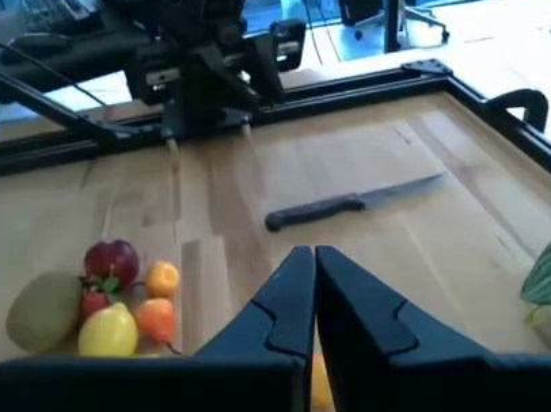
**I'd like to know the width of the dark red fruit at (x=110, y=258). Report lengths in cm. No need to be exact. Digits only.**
5

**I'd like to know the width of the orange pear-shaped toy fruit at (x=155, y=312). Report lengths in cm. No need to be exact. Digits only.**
3

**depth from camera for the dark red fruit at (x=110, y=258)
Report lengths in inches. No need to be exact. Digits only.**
15

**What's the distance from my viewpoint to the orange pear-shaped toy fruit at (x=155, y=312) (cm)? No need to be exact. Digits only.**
35

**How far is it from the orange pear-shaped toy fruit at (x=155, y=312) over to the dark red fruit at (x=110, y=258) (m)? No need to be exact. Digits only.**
0.07

